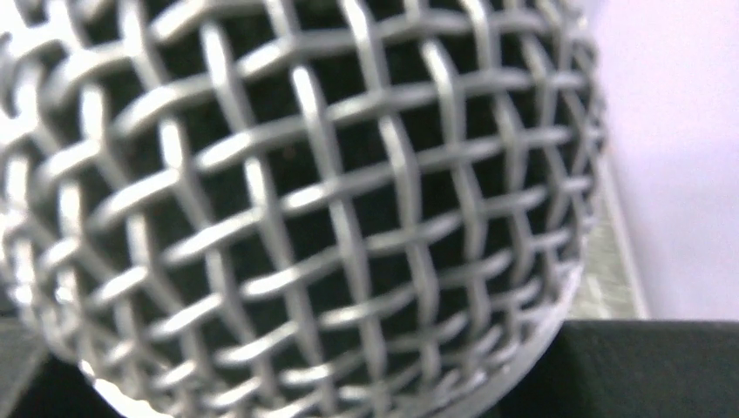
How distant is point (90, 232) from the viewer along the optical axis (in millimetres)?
45

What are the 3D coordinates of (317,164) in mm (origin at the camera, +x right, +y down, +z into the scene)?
(-7, -5, 47)

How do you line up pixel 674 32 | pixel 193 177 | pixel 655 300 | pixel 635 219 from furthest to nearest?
pixel 635 219, pixel 655 300, pixel 674 32, pixel 193 177

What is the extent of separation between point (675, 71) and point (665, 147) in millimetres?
83

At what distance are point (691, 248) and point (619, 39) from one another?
299mm

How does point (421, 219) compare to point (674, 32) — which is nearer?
point (421, 219)

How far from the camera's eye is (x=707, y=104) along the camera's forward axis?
370mm

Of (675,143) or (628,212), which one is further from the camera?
(628,212)

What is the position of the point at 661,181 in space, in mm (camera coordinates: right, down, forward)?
(334, -30, 439)

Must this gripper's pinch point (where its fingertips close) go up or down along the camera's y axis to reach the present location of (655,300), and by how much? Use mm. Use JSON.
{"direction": "down", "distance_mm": 95}

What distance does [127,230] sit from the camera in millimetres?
45

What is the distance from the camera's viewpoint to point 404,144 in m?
0.049

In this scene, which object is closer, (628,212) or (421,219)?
(421,219)

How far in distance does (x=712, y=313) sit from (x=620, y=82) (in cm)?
31.0

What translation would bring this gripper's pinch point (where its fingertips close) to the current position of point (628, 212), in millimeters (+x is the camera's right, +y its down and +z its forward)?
(344, -11, 354)

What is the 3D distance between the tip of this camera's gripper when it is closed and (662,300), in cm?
46.2

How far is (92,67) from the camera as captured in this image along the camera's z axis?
0.044 m

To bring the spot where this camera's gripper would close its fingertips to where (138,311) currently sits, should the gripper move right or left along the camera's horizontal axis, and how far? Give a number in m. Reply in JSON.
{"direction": "left", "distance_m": 0.024}

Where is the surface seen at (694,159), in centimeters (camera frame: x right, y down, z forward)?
(33.1, -4.9, 38.8)

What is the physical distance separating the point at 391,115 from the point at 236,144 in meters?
0.019

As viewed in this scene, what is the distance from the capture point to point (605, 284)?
0.447 metres

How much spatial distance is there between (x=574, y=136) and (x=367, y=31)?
3.6cm

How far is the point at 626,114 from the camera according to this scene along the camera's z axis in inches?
19.87

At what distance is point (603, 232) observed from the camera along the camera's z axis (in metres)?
0.473

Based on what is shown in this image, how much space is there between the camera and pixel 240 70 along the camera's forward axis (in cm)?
4.5

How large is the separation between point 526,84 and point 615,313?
0.478 metres

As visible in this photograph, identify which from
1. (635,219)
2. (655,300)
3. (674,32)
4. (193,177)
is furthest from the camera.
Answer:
(635,219)
